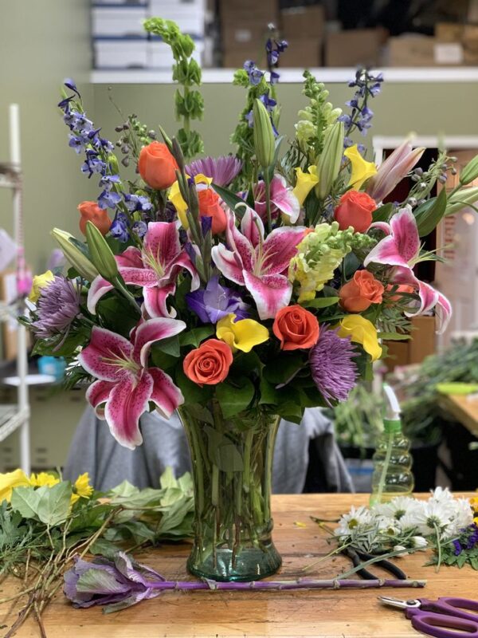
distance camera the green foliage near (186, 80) In this image, the depth of the green foliage near (186, 80) is roughly 1.65 meters.
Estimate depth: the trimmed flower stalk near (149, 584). Looking through the camera, the trimmed flower stalk near (149, 584) is about 1.64 meters away.
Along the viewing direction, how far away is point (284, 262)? Along the camera's viewing axis, point (284, 262) is 1.56 meters out.
